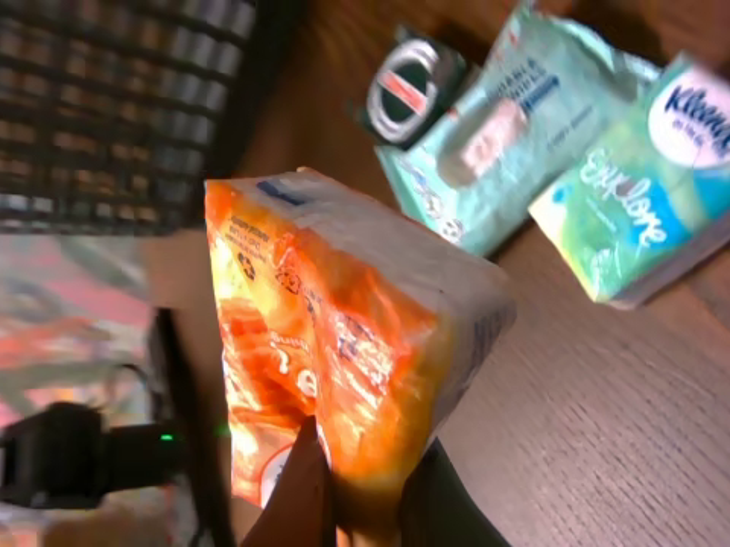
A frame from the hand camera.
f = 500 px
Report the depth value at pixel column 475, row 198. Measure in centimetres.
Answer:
21.8 centimetres
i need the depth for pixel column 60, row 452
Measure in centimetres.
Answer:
42.8 centimetres
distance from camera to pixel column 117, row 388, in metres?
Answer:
1.187 metres
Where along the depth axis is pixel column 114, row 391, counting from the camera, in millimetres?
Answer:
1190 millimetres
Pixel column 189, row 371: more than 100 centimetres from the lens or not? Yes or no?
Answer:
No
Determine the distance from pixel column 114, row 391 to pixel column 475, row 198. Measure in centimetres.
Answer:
122.0 centimetres
